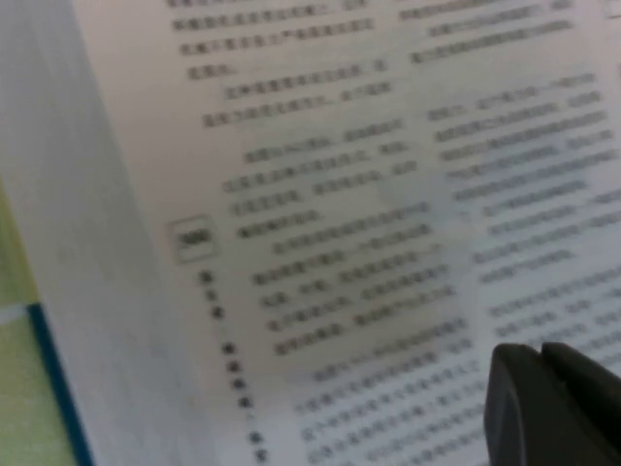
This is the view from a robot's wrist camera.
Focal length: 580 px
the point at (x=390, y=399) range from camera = 164 mm
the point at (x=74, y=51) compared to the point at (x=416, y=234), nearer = The point at (x=74, y=51)
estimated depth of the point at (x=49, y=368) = 149 mm
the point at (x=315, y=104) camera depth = 167 mm
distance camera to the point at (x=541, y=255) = 187 mm
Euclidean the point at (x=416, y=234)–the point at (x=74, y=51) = 105 mm
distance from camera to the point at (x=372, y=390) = 163 mm
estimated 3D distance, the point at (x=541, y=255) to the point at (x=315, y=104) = 87 mm
